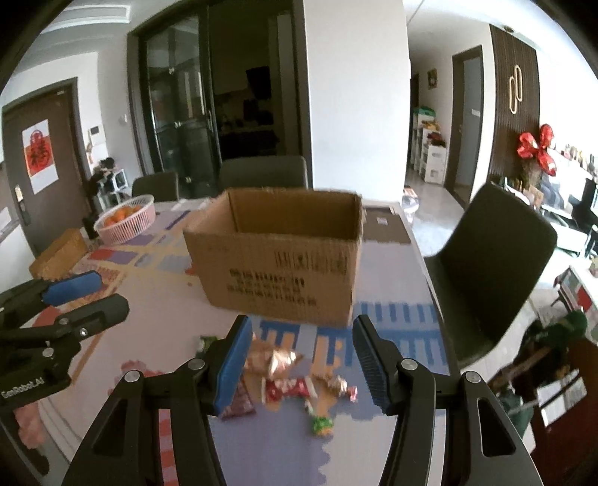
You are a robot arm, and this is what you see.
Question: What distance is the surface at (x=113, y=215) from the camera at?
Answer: ~61.3cm

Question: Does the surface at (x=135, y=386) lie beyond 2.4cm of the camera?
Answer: yes

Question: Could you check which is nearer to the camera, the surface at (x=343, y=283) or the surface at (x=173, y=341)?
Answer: the surface at (x=343, y=283)

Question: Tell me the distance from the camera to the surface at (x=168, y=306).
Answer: ~37.4cm

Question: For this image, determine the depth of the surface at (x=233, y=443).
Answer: ~19.4cm

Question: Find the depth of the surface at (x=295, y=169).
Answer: ~82.0cm

